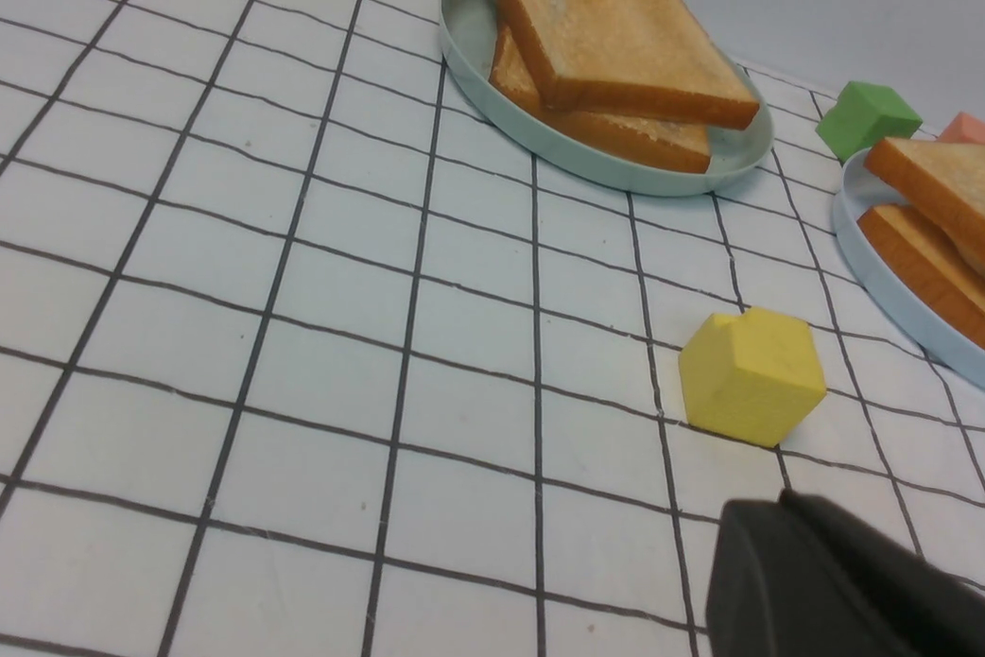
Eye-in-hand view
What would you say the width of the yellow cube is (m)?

0.053

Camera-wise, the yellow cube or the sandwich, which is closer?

yellow cube

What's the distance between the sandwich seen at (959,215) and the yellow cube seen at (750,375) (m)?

0.199

